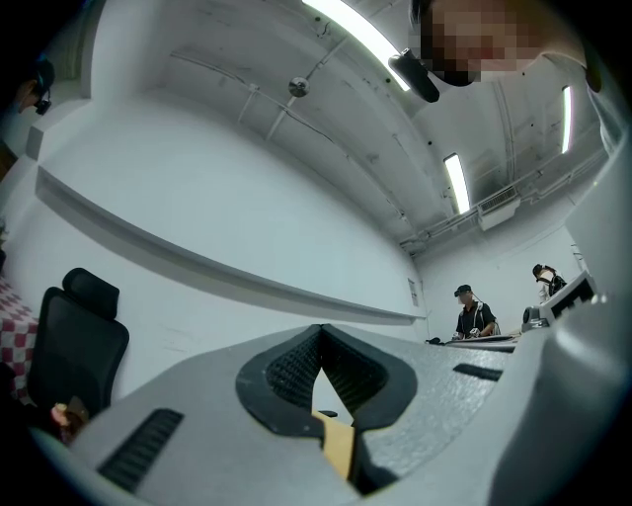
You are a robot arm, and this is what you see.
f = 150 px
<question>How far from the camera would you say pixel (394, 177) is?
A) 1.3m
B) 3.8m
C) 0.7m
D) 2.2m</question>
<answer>D</answer>
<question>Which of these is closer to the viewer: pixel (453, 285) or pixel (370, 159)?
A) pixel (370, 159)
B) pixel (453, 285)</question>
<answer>A</answer>
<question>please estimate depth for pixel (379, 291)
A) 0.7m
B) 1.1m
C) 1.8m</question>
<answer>C</answer>
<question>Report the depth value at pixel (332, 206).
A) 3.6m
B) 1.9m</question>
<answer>B</answer>
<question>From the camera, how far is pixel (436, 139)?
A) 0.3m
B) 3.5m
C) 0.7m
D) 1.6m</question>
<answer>D</answer>
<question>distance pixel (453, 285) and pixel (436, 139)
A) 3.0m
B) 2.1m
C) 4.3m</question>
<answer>A</answer>
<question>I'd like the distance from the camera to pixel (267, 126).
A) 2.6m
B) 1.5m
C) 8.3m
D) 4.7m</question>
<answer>B</answer>
